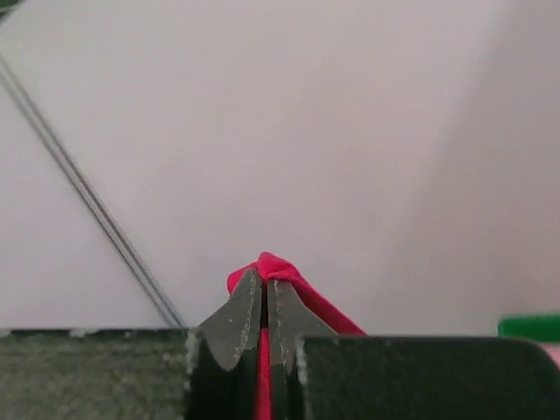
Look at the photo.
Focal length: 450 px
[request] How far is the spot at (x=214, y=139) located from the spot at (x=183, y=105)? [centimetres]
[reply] approximately 8.5 cm
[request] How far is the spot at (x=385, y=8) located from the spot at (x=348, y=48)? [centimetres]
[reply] approximately 7.6 cm
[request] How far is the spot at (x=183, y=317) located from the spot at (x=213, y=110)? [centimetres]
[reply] approximately 63.9 cm
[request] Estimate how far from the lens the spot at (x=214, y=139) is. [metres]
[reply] approximately 0.856 m
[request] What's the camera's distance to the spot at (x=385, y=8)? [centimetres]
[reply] approximately 62.3 cm
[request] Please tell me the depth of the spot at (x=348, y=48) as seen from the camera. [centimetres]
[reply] approximately 67.3 cm
